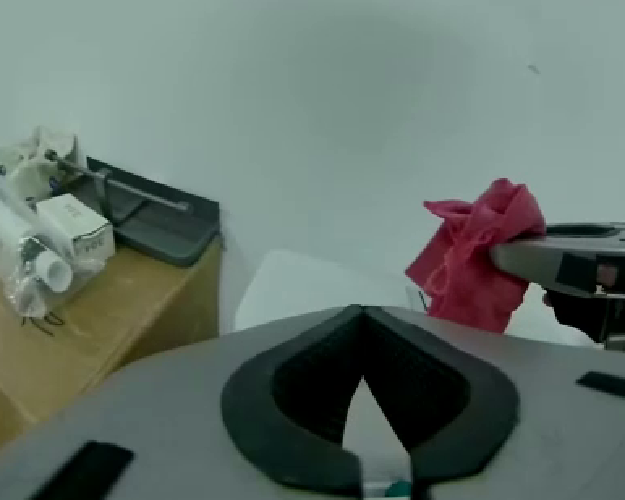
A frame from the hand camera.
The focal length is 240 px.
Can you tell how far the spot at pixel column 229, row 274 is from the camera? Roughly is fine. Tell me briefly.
44 cm, roughly.
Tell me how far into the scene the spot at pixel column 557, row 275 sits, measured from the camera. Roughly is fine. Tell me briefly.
10 cm.
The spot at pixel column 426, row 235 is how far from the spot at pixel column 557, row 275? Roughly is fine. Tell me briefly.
Close to 26 cm.
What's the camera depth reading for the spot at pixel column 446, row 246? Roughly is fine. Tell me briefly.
Roughly 16 cm.
